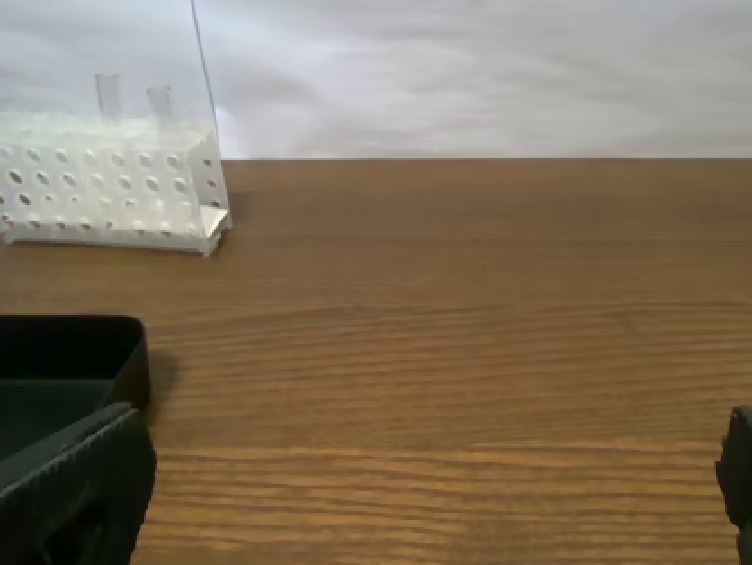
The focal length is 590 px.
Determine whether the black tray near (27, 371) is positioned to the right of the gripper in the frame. Nope.
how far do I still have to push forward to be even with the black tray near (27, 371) 16.2 centimeters.
